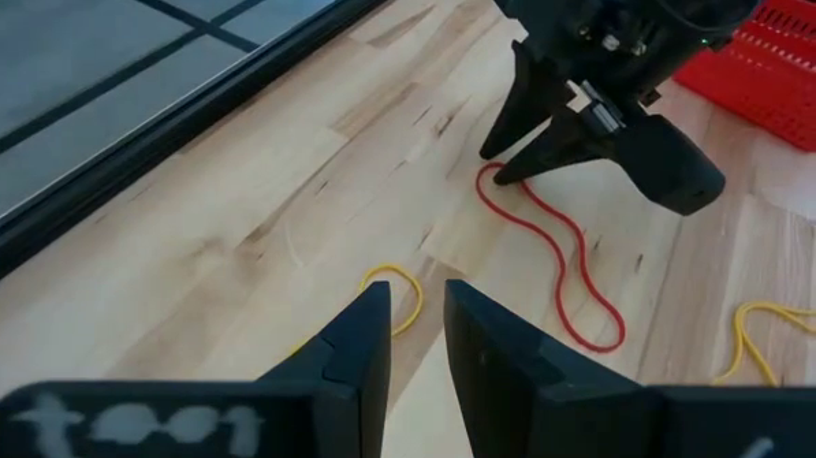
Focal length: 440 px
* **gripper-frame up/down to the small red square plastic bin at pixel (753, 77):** up 4.6 centimeters
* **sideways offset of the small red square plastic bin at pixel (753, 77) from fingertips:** right 28.2 centimeters
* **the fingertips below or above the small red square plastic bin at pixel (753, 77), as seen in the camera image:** below
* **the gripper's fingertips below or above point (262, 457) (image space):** above
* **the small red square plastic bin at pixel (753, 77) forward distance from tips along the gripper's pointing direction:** 26.8 centimeters
